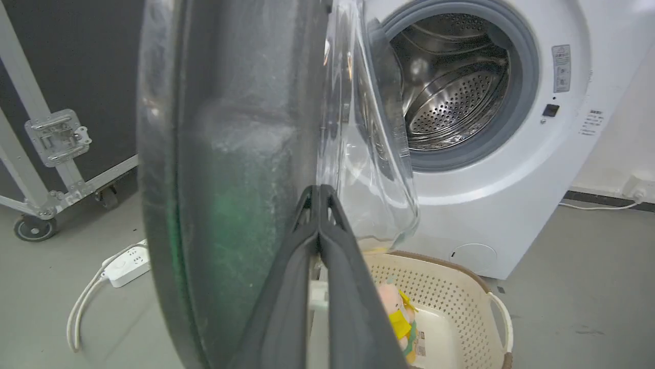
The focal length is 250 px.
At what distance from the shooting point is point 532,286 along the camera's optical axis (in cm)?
67.3

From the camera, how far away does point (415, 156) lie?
56.2 cm

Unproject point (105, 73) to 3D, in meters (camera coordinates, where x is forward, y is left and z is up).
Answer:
(0.720, 0.664, 0.319)

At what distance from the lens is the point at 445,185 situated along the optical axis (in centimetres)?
56.7

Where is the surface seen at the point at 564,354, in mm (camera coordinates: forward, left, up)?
(523, -539, -398)

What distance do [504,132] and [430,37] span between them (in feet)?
1.318

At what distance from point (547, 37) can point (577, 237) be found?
82.0cm

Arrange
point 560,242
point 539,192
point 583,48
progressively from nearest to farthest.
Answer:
point 583,48
point 539,192
point 560,242

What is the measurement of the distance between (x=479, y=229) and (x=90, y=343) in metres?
0.921

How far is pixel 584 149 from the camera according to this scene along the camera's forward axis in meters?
0.443

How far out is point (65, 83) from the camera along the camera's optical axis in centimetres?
62.7

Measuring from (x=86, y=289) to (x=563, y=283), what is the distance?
4.296 feet

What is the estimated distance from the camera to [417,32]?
702 mm

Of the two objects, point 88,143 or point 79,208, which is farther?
point 79,208

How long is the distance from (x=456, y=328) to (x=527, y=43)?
0.586 metres

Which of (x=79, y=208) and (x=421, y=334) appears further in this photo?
(x=79, y=208)

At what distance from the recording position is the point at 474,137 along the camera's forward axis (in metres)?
0.525

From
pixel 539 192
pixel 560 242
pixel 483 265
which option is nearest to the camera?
pixel 539 192

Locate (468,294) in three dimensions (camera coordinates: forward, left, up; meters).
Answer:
(0.531, -0.308, -0.251)

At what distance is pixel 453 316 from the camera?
56.5 cm

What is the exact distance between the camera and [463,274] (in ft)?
1.746

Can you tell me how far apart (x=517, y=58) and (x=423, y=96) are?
41.0cm

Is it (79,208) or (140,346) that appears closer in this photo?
(140,346)
